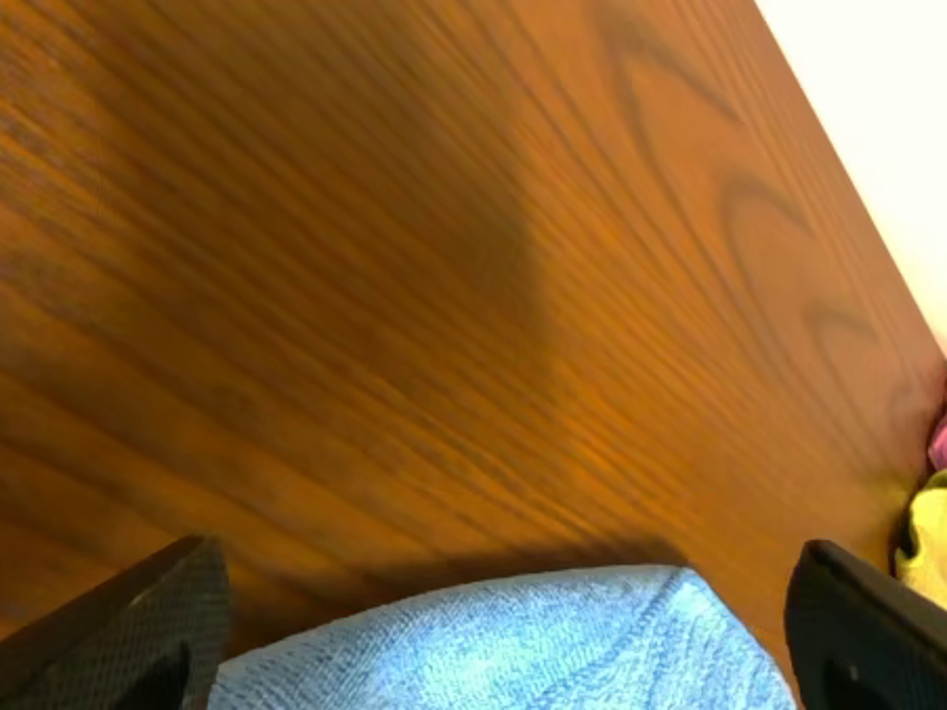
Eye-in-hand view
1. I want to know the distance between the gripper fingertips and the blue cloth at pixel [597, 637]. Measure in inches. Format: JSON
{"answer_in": 5.2}
